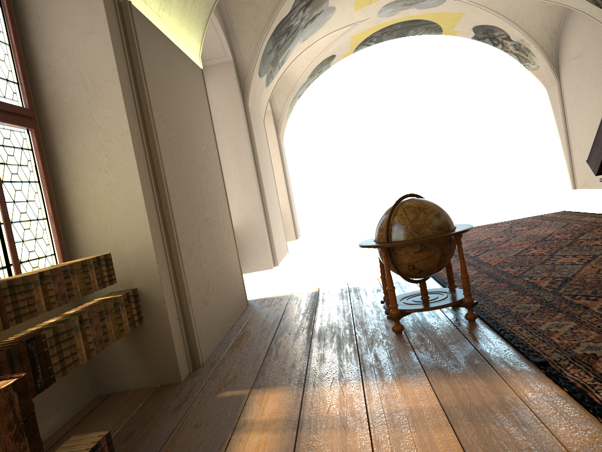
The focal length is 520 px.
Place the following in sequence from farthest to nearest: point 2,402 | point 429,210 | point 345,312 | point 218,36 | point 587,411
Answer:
point 218,36, point 345,312, point 429,210, point 587,411, point 2,402

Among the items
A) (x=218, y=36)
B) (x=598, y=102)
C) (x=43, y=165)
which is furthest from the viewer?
(x=598, y=102)

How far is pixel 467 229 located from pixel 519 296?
129 cm

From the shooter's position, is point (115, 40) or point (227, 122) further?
point (227, 122)

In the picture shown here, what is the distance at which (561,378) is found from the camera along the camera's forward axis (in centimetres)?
370

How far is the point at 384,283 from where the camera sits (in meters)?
6.32

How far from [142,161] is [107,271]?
125 cm

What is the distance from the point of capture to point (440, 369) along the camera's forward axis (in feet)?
14.3

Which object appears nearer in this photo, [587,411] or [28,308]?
[587,411]

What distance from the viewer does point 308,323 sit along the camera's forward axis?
22.1ft

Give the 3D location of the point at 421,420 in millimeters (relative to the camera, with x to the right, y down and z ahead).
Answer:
(811, 1240, 3515)

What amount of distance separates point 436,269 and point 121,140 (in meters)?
3.54

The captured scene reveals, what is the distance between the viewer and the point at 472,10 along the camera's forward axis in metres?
18.8

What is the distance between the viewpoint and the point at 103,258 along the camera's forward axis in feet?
15.2

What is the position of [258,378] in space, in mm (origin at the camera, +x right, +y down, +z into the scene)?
(-406, 1354, 4967)

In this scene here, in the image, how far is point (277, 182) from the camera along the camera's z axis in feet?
68.3

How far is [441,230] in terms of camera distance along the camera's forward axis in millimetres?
5501

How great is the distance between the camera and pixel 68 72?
512 centimetres

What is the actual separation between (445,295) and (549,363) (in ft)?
6.45

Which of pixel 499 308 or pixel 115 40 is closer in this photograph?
pixel 115 40

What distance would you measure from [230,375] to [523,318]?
2.98 metres

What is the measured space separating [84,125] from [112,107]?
0.34 meters

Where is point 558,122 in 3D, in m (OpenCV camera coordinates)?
(10.27, -4.54, 20.82)
